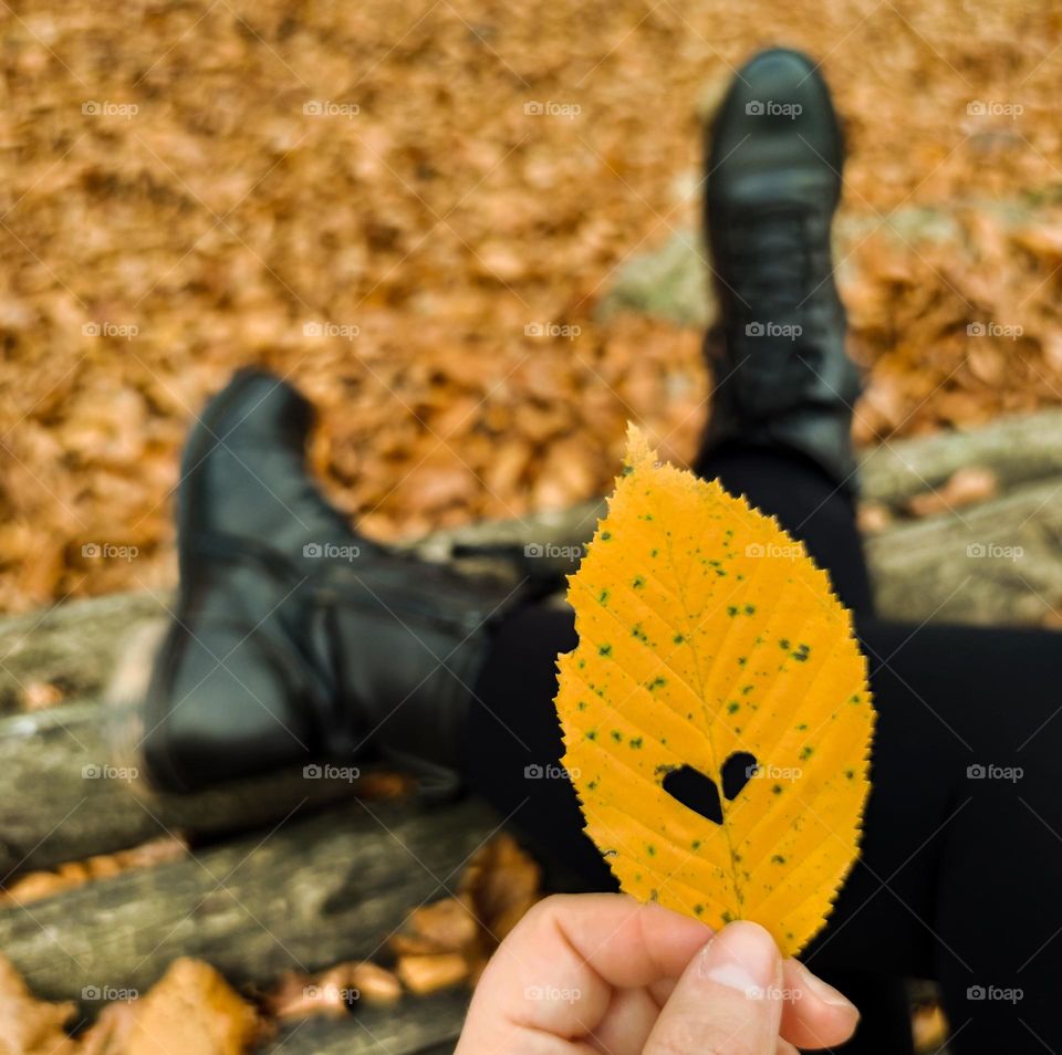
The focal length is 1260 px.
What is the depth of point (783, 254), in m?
0.85
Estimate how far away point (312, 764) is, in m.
0.66
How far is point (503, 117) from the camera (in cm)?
110.2
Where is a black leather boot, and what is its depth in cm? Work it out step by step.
Position in the image: (778, 269)
Endpoints: (768, 53), (791, 448)
Size in the image = sqrt((791 - 768)^2 + (448 - 53)^2) = 396 px
Actual size ≈ 27.0 cm
Depth = focal length * actual size / size in the image = 1260 * 27.0 / 396 = 85.9 cm
